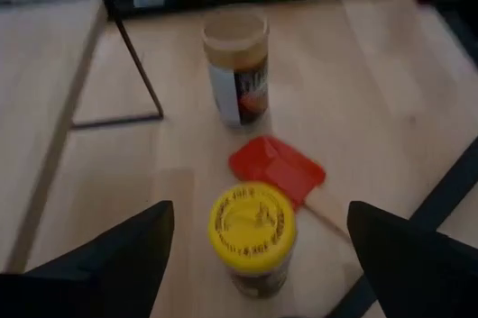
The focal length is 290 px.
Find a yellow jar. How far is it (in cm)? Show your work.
Position in the image: (252, 229)
Opposite edges: (209, 228), (292, 248)
Size in the image = sqrt((292 - 209)**2 + (248 - 228)**2) = 85 px
Real size ~ 4.4 cm
Distance = focal length * real size / size in the image = 290 * 4.4 / 85 = 15.0 cm
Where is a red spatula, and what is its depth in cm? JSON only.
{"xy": [278, 167], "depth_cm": 29.0}
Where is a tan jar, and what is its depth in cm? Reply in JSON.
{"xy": [236, 66], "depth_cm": 25.1}
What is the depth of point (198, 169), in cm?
30.9
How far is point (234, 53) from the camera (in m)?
0.24
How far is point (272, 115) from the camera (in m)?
0.34
